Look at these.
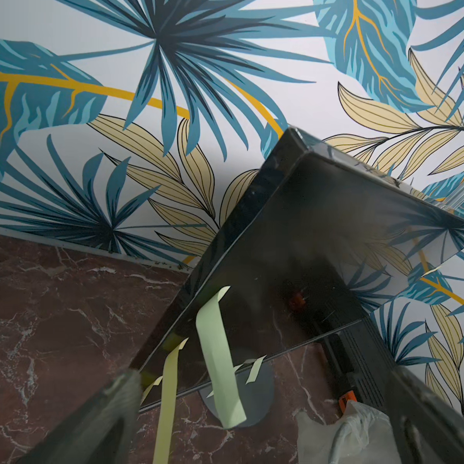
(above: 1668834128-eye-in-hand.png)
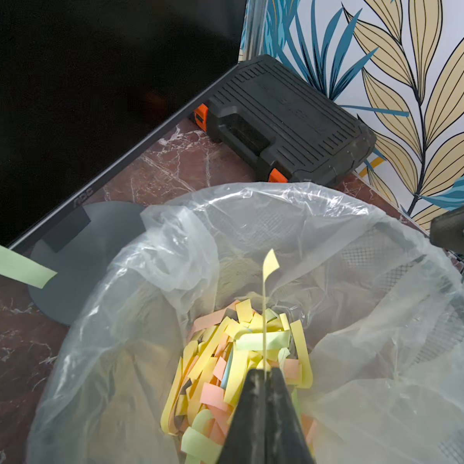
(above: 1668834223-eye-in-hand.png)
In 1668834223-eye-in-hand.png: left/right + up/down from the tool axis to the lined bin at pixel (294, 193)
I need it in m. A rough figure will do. Shift it 0.02 m right and 0.03 m up.
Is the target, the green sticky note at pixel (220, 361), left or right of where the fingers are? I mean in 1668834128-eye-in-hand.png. The answer is left.
